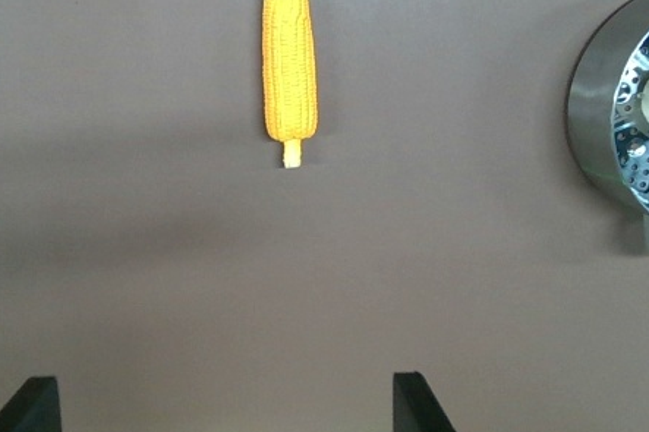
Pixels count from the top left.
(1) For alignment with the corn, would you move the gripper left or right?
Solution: right
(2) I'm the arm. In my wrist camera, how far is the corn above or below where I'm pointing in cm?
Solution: 10.1 centimeters up
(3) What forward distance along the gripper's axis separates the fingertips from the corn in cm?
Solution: ~36.8 centimeters
